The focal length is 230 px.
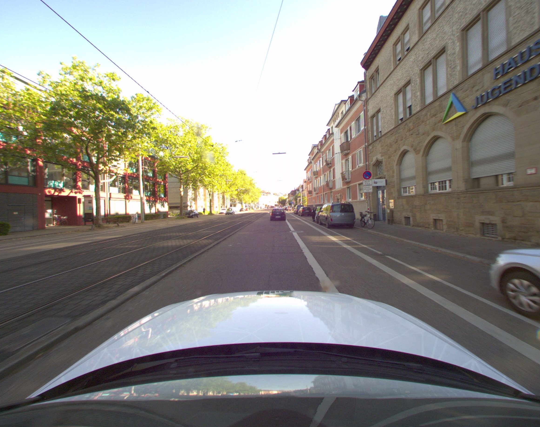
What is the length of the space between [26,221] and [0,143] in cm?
612

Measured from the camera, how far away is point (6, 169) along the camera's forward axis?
1754cm

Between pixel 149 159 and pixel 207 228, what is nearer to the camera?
pixel 207 228

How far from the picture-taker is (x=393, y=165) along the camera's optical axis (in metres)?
15.1

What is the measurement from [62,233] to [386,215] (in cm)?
2381

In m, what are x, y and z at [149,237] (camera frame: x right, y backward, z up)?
(-6.08, -11.50, -1.17)

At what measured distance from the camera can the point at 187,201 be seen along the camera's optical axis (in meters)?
52.2

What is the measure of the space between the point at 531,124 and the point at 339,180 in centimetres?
2148

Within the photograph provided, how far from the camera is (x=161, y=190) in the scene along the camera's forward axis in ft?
138

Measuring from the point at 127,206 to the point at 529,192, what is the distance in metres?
37.0

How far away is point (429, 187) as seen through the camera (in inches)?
474

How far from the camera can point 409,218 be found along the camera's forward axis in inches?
546

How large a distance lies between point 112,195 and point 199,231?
2194 cm

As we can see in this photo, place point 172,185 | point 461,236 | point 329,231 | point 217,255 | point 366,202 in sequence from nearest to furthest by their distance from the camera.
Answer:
1. point 217,255
2. point 461,236
3. point 329,231
4. point 366,202
5. point 172,185

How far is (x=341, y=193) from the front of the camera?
27.9m

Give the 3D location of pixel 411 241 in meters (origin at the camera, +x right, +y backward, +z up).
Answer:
(5.72, -9.07, -1.10)

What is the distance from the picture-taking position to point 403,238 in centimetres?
989

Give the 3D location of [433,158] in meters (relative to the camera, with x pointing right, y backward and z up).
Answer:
(8.59, -11.60, 2.84)

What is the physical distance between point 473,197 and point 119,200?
35.0m

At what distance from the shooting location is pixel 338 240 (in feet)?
33.3

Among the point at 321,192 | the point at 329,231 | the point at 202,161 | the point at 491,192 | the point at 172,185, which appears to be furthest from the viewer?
the point at 172,185

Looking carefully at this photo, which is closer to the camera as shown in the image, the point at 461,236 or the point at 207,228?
the point at 461,236
